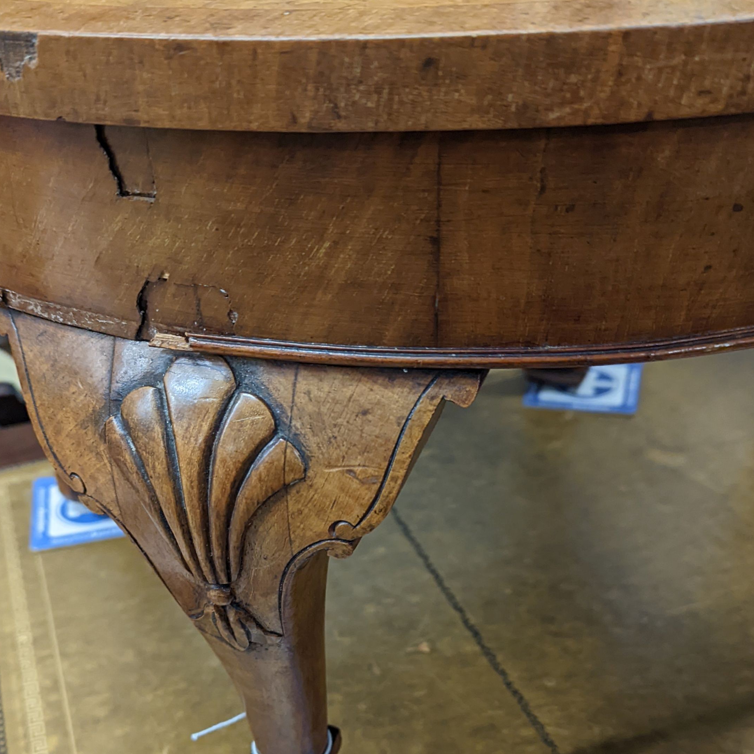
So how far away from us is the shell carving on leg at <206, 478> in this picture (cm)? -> 45.6 centimeters
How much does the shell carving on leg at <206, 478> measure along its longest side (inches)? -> 4.4 inches
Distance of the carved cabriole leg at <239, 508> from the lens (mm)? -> 461 millimeters
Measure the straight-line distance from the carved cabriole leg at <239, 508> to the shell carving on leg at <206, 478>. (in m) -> 0.017 meters
